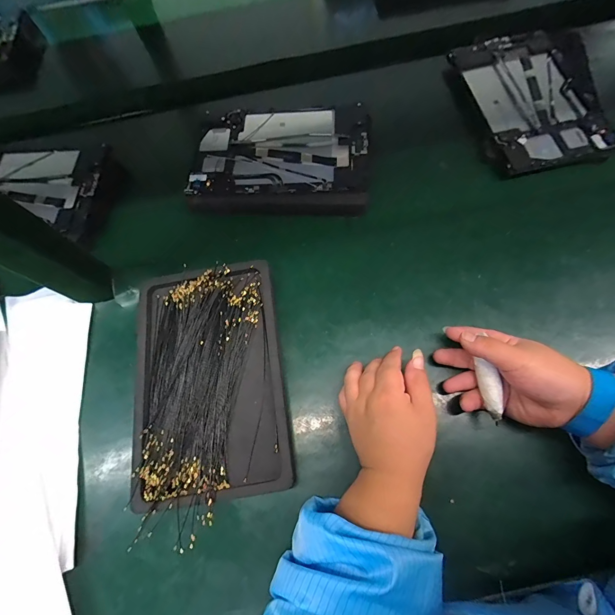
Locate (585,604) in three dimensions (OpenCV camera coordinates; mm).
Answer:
(186, 198, 197)

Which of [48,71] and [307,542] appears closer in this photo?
[307,542]

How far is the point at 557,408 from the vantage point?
10.12 inches

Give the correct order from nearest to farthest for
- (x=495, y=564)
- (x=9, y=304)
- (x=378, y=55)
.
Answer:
(x=495, y=564) → (x=9, y=304) → (x=378, y=55)

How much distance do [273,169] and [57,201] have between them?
0.305 metres

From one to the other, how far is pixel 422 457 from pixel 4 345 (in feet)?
1.594

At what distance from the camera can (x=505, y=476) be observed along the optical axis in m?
0.288

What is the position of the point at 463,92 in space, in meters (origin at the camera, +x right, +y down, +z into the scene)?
(0.240, -0.328, 0.489)

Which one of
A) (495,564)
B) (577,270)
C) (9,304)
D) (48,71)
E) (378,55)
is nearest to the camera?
(495,564)

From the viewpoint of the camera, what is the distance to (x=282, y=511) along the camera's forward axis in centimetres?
29.5

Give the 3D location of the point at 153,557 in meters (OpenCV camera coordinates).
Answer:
(-0.146, 0.236, 0.294)

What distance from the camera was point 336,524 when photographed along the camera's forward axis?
0.731ft

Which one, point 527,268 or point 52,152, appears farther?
point 52,152

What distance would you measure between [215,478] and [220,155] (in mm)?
405

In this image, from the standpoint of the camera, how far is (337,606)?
200mm

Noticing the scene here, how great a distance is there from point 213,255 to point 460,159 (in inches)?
14.37

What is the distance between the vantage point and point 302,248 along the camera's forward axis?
1.357 ft

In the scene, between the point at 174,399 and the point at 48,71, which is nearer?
the point at 174,399

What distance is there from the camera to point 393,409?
26.3 centimetres

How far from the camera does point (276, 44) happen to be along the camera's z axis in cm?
84.4

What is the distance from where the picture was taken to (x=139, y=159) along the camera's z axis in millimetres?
514

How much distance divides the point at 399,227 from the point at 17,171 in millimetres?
556

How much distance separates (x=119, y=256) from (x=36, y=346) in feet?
0.480
